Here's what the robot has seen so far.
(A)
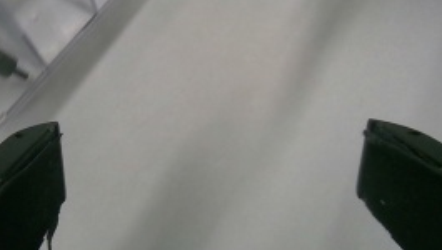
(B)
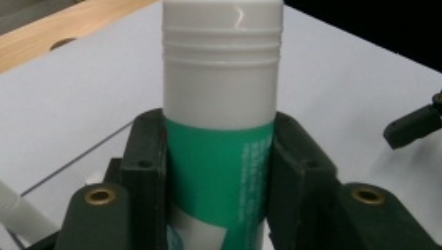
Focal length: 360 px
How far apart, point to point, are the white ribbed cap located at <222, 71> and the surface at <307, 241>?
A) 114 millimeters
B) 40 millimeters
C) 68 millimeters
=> B) 40 millimeters
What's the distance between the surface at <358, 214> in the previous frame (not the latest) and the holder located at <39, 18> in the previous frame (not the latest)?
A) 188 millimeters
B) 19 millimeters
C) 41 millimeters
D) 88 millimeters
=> A) 188 millimeters
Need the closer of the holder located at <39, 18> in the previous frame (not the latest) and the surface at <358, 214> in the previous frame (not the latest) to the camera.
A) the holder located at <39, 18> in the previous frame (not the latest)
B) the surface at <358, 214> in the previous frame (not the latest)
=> B) the surface at <358, 214> in the previous frame (not the latest)
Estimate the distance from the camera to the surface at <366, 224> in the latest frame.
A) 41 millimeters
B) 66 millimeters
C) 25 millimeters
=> B) 66 millimeters
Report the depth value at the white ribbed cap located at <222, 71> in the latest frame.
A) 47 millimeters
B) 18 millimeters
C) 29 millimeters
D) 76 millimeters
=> D) 76 millimeters
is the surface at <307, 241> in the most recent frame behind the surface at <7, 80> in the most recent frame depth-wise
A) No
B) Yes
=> A) No
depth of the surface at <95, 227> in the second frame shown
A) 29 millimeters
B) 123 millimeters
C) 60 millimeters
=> C) 60 millimeters
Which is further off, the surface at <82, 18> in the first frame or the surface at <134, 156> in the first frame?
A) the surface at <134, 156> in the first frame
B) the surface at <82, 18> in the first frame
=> B) the surface at <82, 18> in the first frame
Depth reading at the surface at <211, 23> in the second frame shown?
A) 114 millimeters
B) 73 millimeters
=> B) 73 millimeters
